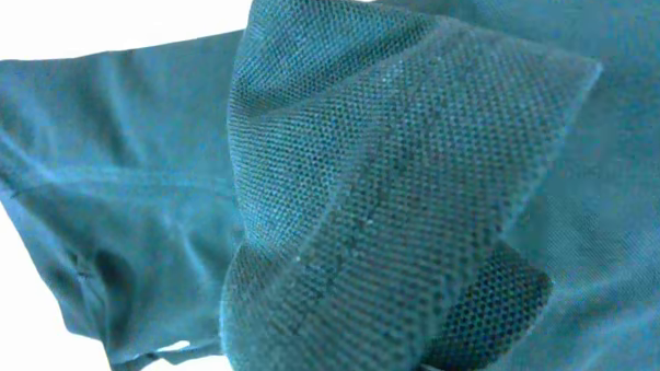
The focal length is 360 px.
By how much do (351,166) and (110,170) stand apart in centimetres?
16.9

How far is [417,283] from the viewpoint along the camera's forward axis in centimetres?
6.1

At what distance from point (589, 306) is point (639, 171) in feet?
0.22

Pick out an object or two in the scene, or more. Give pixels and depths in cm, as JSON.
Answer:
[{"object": "lifted cloth", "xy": [369, 205], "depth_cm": 7.0}]

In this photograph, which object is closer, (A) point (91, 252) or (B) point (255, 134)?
(B) point (255, 134)

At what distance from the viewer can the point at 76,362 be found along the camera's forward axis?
31.4 centimetres

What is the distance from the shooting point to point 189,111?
0.18m

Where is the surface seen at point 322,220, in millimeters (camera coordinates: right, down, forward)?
(-2, 7, 75)

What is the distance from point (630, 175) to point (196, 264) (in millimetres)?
216

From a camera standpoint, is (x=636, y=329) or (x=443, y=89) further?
(x=636, y=329)

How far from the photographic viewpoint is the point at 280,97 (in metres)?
0.09

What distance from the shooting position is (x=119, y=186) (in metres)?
0.20

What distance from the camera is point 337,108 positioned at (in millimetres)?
81

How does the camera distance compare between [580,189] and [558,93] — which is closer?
[558,93]

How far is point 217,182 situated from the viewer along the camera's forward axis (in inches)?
7.34

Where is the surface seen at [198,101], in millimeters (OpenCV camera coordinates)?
(-65, -42, 175)

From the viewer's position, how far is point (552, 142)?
63 millimetres

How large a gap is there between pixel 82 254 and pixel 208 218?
0.10m
